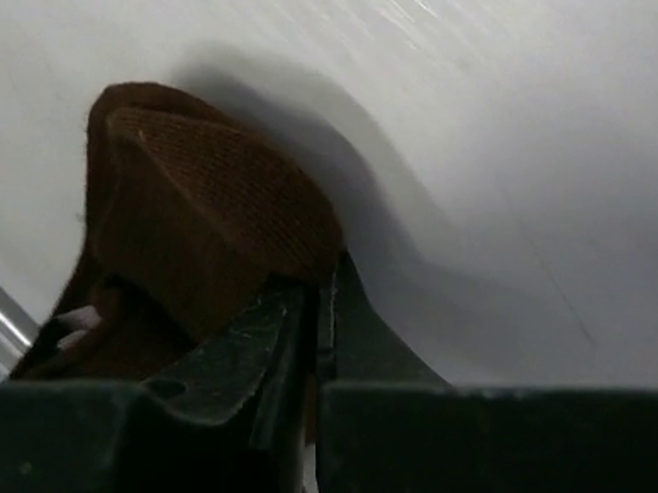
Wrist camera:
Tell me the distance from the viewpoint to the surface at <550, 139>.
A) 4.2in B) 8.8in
A) 4.2in
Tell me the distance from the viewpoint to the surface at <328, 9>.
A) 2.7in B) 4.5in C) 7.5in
B) 4.5in
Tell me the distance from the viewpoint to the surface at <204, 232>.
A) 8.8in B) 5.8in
B) 5.8in
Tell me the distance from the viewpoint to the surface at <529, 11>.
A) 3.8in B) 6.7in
A) 3.8in
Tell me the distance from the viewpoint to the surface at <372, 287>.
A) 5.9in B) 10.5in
A) 5.9in
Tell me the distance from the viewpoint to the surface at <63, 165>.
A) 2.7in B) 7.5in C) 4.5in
B) 7.5in
